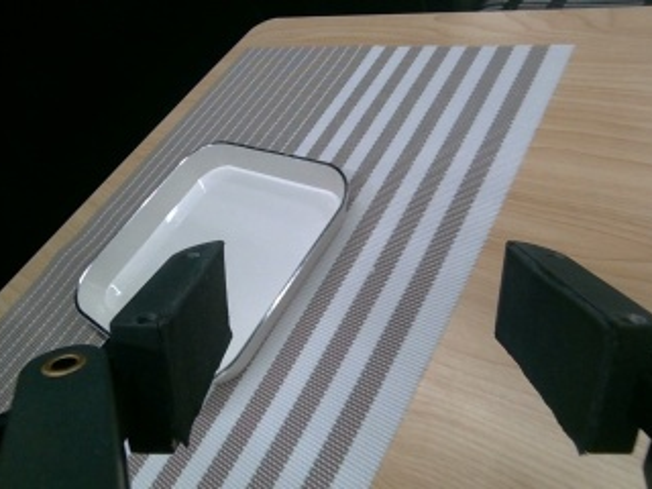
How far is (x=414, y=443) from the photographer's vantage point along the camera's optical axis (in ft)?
0.587

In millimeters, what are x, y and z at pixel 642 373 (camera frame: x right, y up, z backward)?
(48, -20, -66)

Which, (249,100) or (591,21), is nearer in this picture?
(591,21)

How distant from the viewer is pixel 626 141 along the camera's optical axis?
226 mm

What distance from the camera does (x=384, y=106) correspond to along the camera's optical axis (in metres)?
0.312

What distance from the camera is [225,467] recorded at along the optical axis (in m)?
0.200

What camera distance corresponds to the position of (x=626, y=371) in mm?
66

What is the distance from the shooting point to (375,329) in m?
0.214

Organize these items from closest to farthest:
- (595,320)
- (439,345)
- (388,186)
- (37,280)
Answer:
(595,320) → (439,345) → (388,186) → (37,280)

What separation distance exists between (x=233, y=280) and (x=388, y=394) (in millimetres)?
118

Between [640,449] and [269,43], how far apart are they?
1.380 ft

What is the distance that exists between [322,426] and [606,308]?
5.98 inches

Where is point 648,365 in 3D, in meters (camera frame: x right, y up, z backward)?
(0.048, -0.018, -0.066)

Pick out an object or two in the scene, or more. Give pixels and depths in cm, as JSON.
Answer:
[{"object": "placemat", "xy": [426, 153], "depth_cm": 27.1}, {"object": "tray", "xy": [233, 227], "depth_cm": 29.3}]

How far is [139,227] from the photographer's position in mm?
311

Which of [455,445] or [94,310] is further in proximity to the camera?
[94,310]

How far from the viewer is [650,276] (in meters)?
0.184
